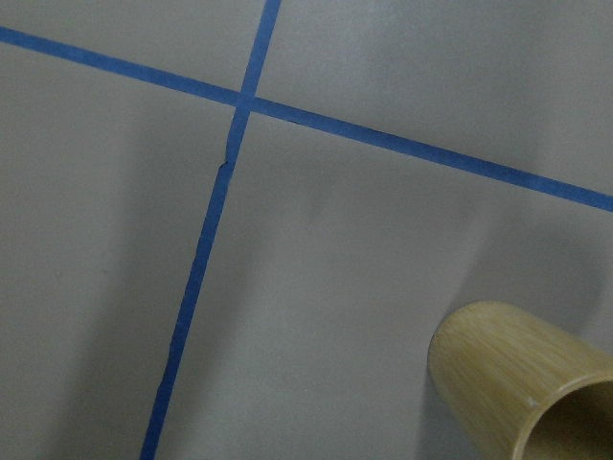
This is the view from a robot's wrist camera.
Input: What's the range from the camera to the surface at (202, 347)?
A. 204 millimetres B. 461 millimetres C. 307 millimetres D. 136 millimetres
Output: C.
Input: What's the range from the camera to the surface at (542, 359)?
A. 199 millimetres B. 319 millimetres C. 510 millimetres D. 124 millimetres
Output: A.
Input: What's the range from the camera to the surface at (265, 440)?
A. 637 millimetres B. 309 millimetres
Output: B.
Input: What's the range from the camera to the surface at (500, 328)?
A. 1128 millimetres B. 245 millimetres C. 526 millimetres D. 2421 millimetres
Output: B.
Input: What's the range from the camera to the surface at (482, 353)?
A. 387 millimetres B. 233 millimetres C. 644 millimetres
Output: B.
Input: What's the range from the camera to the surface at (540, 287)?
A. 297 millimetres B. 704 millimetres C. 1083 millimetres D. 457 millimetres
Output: A.
